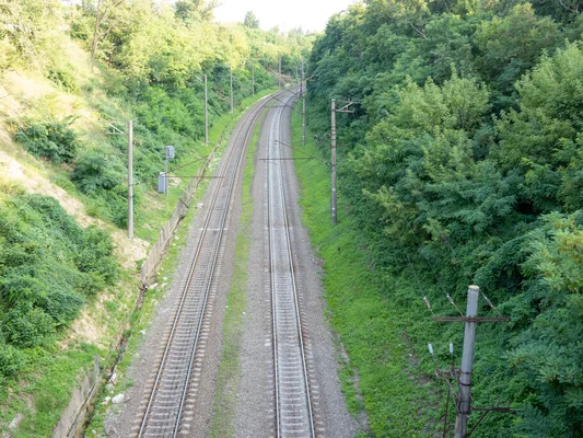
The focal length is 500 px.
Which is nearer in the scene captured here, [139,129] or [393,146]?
[393,146]

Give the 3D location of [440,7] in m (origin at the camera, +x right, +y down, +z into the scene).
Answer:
(13.38, -19.03, 44.99)

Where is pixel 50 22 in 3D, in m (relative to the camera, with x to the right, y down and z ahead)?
(-15.25, -12.45, 31.75)

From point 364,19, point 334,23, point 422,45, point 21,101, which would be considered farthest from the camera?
point 334,23

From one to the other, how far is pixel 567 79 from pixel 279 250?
16.8m

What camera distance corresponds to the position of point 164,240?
29602 mm

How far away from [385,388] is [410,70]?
2450 cm

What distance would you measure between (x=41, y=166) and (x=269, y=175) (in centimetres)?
2187

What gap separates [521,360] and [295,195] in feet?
99.9

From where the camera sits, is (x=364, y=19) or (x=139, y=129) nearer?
(x=139, y=129)

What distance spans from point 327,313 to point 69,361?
10.6 meters

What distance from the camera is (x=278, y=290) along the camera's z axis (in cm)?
2425

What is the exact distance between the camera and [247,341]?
20143mm

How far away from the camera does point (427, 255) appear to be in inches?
780

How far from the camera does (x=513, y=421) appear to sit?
11.6m

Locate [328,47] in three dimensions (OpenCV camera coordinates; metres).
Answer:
(5.15, -23.70, 69.31)

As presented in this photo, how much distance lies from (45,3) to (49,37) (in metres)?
2.21

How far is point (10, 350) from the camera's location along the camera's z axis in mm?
15322

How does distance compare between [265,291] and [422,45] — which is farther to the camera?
[422,45]

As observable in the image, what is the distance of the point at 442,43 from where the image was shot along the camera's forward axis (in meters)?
34.8

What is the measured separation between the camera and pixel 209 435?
15167 mm

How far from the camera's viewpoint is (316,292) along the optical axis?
24249 mm

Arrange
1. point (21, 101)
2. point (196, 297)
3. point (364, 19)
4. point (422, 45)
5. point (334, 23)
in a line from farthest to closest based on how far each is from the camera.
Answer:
1. point (334, 23)
2. point (364, 19)
3. point (422, 45)
4. point (21, 101)
5. point (196, 297)
